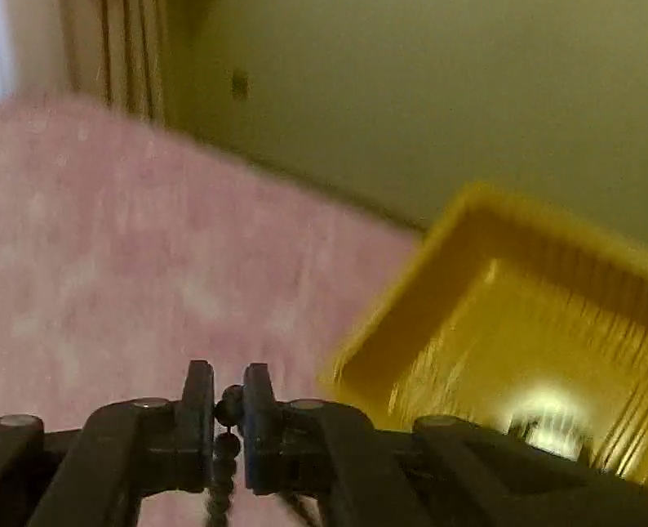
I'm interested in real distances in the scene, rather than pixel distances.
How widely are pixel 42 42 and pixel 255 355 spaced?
62.26 inches

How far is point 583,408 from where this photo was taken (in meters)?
0.413

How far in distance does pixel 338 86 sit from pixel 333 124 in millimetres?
126

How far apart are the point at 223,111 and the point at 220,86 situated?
0.316 feet

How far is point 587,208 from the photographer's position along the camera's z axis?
137.6cm

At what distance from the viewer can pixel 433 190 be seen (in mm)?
1685

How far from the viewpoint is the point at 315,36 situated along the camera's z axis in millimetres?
1739

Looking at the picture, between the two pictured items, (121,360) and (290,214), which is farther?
(290,214)

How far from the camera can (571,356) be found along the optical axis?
441mm

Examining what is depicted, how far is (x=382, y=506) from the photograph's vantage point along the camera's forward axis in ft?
0.234

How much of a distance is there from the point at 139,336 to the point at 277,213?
0.849 ft

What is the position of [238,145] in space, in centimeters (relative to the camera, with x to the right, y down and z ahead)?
(-30.9, -43.1, 218.8)

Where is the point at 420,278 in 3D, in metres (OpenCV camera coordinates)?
(0.075, 0.012, 0.467)

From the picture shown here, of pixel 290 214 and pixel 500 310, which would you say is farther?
pixel 290 214

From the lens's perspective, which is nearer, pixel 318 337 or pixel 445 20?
pixel 318 337

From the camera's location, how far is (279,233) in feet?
2.294

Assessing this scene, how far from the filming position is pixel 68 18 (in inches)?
66.98

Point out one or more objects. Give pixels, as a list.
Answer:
- dark bead necklace (220, 485)
